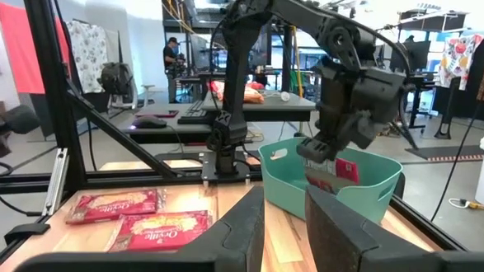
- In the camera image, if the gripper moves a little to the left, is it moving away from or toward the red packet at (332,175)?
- Away from.
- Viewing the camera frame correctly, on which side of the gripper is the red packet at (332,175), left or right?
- Right.
